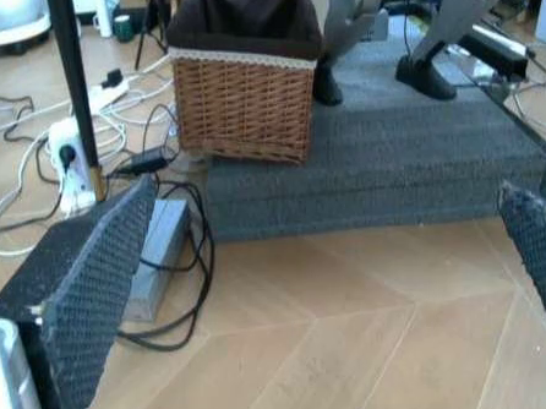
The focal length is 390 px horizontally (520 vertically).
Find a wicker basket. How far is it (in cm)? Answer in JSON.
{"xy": [244, 104], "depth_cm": 84.7}
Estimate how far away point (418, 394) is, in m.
0.63
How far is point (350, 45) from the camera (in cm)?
102.4
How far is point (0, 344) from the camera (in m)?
0.06
